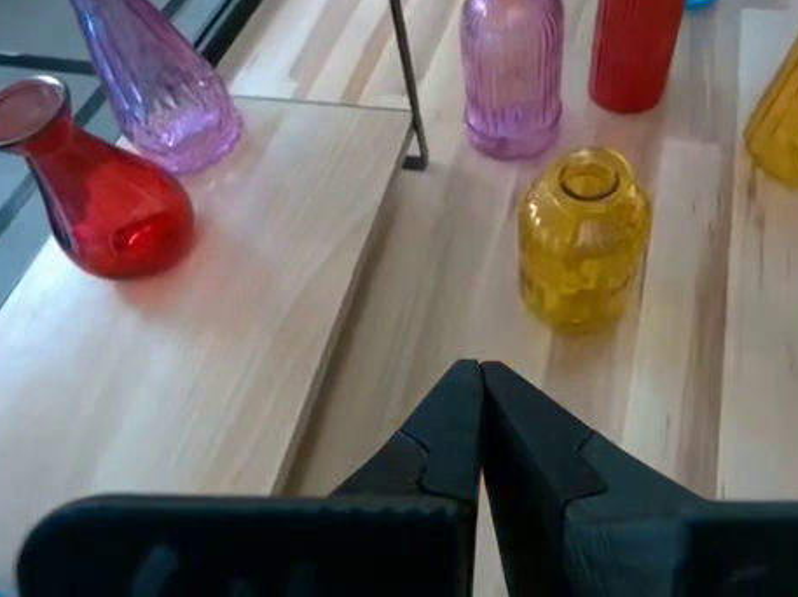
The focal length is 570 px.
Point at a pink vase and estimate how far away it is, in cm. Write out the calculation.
Position in the image: (151, 74)
Edges: (102, 83), (186, 39)
Apparent size = √((186 − 102)² + (83 − 39)²) = 95 px
Real size ≈ 5.1 cm
Distance from the camera = focal length × real size ÷ apparent size = 570 × 5.1 ÷ 95 = 30.6 cm
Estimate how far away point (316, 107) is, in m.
0.366
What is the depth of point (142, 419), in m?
0.270
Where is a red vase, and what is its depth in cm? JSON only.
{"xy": [91, 189], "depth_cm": 26.8}
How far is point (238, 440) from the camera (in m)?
0.258
